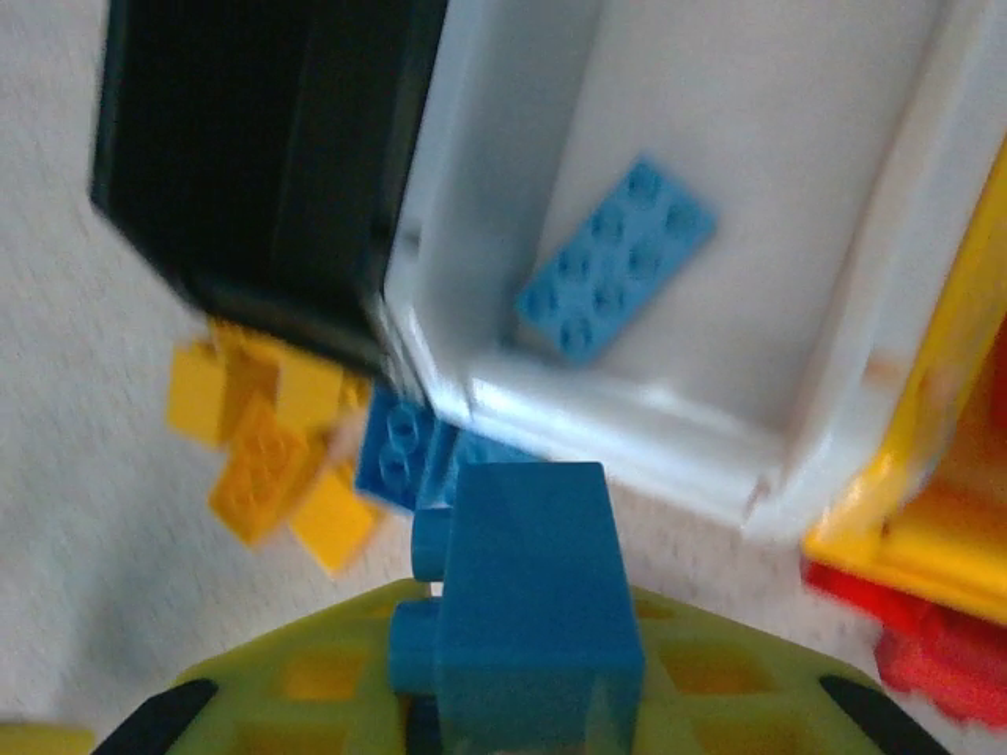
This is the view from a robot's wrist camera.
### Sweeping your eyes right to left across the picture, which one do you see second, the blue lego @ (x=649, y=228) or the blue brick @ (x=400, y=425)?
The blue brick.

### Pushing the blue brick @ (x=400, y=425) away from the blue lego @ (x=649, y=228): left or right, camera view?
Left.

